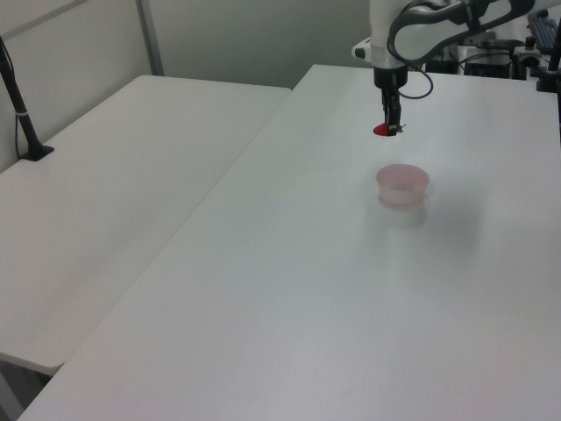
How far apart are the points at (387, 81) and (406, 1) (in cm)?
17.5
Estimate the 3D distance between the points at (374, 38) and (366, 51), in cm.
4.4
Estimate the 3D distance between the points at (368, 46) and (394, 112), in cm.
15.3
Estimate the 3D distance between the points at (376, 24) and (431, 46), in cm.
16.0
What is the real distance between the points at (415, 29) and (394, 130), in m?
0.316
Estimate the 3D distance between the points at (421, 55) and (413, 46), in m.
0.024
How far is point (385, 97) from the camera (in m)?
1.215
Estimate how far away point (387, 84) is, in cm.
117.5
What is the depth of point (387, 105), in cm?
122.2
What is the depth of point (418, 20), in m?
0.970
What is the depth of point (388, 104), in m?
1.214
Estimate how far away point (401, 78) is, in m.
1.170
